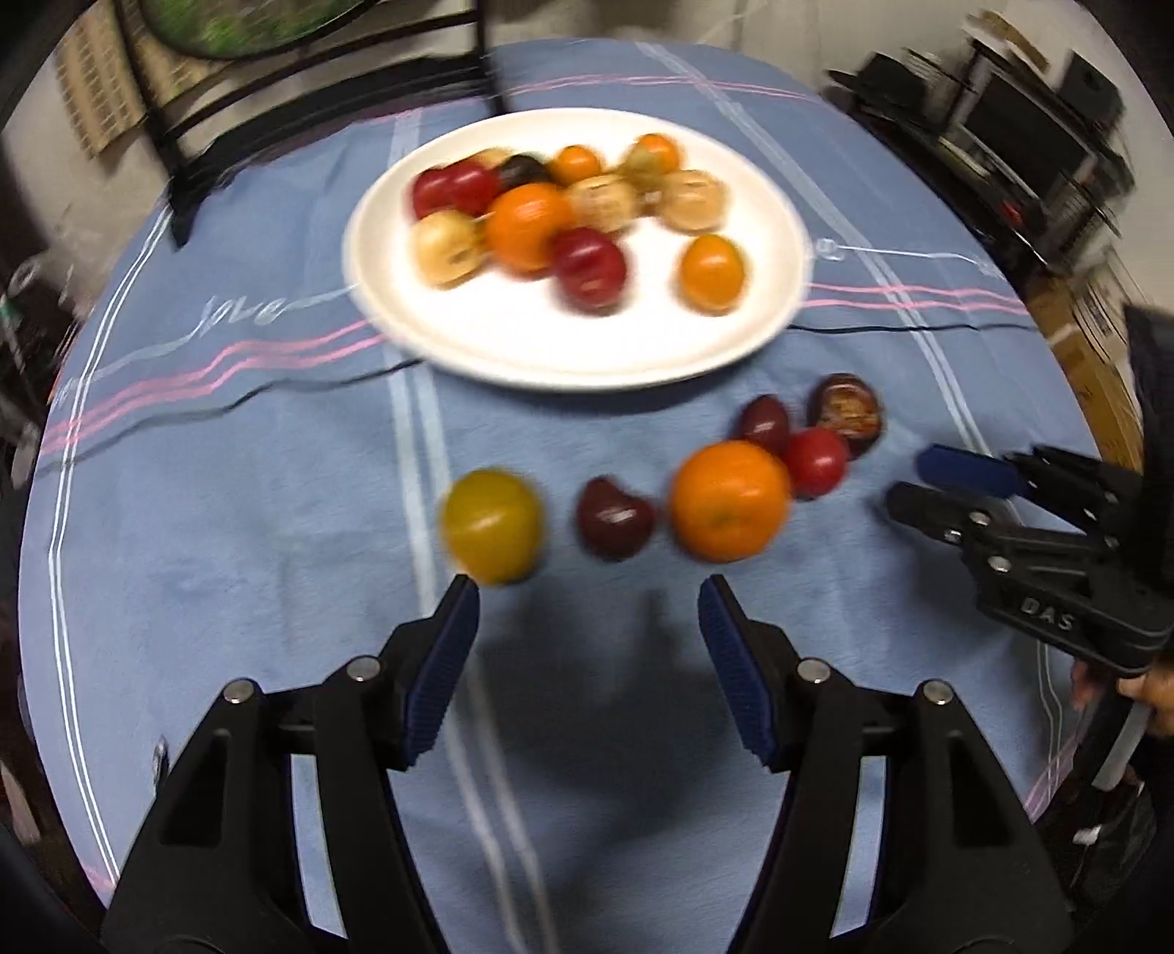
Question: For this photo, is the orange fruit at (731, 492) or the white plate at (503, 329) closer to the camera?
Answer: The orange fruit.

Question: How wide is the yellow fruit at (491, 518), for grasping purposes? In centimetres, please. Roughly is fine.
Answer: 3 cm.

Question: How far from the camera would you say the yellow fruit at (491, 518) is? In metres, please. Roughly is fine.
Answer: 0.14 m.

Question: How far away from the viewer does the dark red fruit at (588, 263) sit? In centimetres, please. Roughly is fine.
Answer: 18 cm.

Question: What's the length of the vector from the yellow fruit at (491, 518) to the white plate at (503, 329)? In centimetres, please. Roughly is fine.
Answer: 10 cm.

